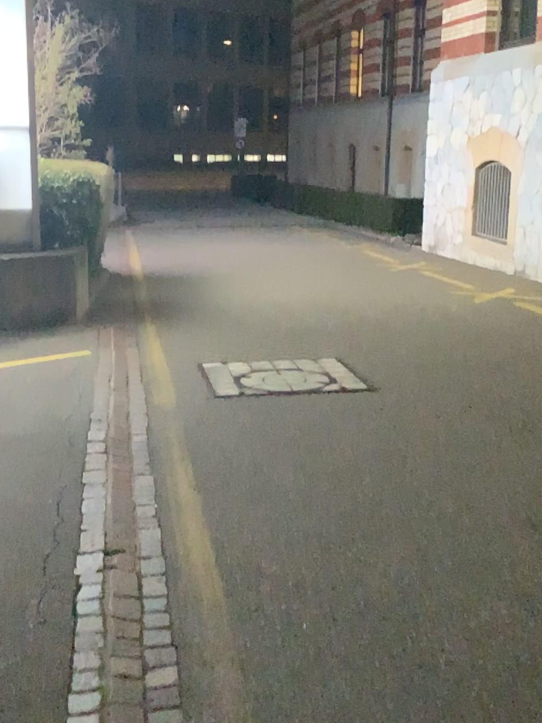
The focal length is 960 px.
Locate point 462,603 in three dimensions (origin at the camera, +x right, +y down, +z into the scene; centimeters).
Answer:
(67, 84, 339)

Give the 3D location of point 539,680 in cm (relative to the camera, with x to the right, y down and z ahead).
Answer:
(80, 95, 291)

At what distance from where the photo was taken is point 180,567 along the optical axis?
12.1 feet

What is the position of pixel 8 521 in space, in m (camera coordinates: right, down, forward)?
(-1.11, 0.67, 4.14)

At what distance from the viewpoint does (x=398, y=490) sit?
4492 mm

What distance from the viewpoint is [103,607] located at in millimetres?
3359

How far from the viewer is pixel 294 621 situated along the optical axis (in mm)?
3291

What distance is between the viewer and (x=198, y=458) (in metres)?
4.92

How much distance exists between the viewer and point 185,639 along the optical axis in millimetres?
3175

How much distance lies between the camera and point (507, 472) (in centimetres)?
469

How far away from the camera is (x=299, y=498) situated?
4397mm

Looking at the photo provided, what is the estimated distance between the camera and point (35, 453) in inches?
197
